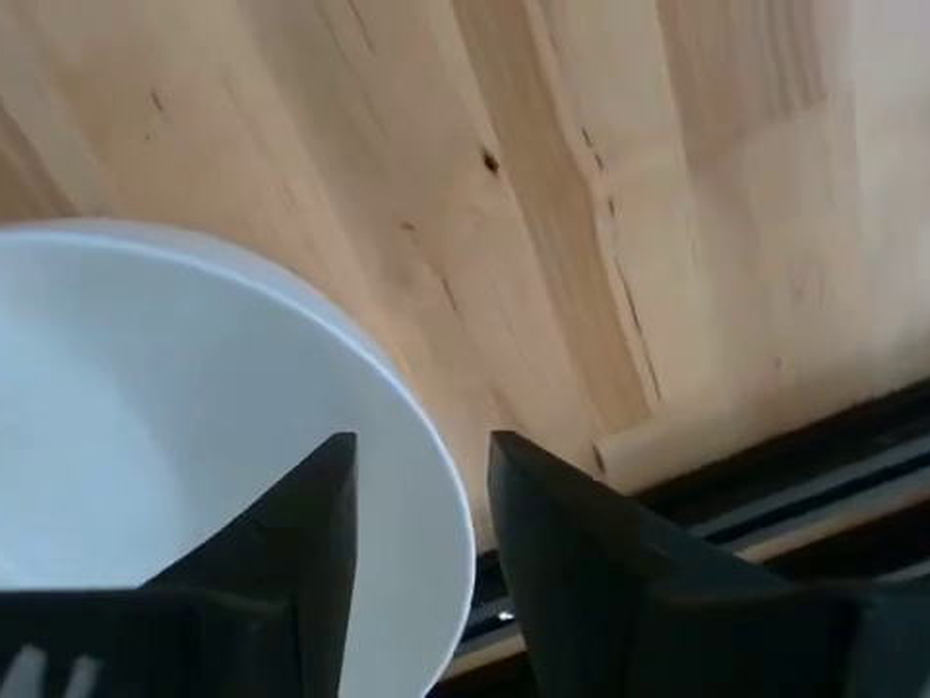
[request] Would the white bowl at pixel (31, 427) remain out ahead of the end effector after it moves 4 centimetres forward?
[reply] yep
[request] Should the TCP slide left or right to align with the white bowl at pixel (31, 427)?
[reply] left
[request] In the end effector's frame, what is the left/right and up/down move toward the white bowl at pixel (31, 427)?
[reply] 10.4 centimetres left, then 2.4 centimetres down
